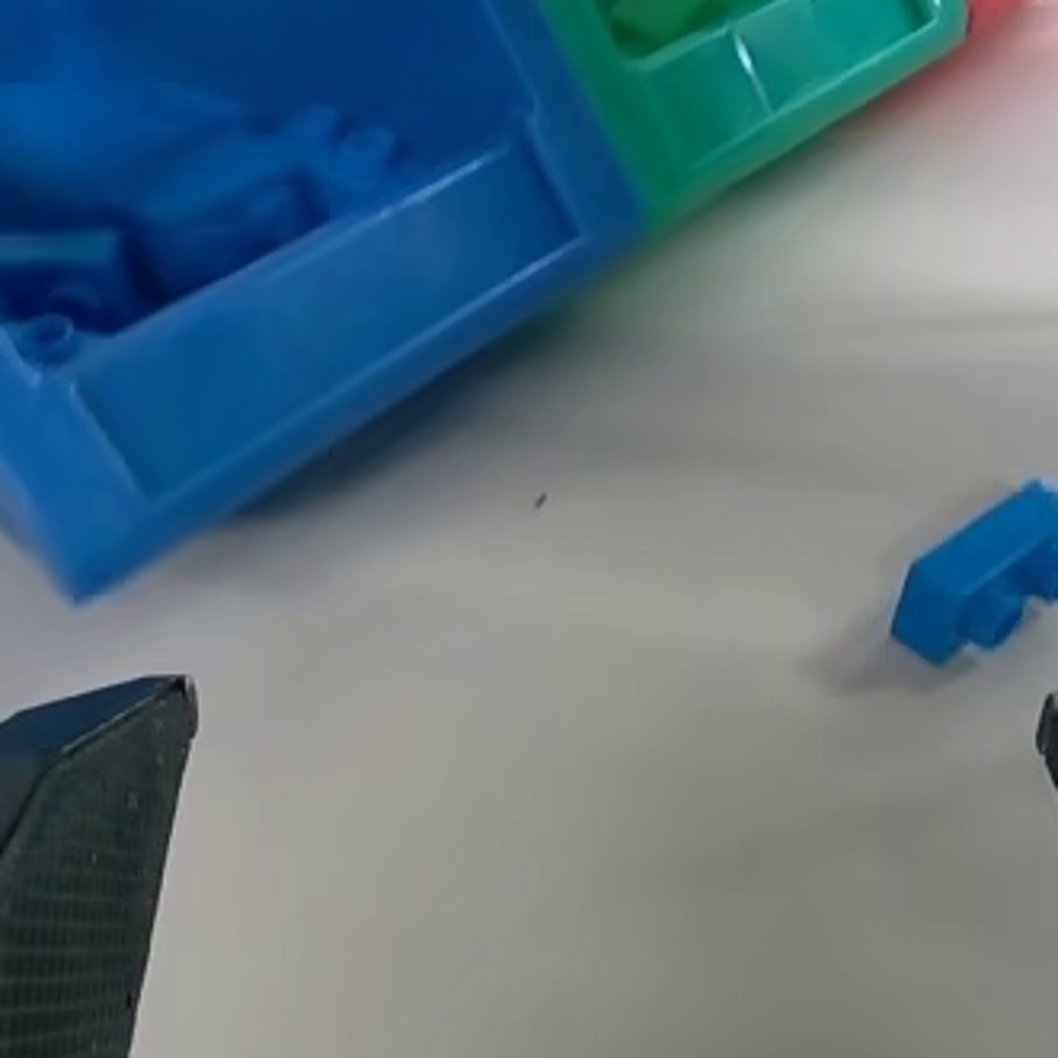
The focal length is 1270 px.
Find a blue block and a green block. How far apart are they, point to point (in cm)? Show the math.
Blue block: pixel (1014, 557), depth ≈ 18.8 cm
Green block: pixel (714, 78), depth ≈ 24.3 cm
Difference in the image plane ≈ 10.4 cm
Depth difference = 24.3 - 18.8 = 5.5 cm
Total distance = √(difference in the image plane² + depth difference²) = √(10.4² + 5.5²) = 11.8 cm
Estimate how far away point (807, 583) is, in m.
0.21
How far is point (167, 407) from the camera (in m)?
0.18
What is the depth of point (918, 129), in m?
0.31
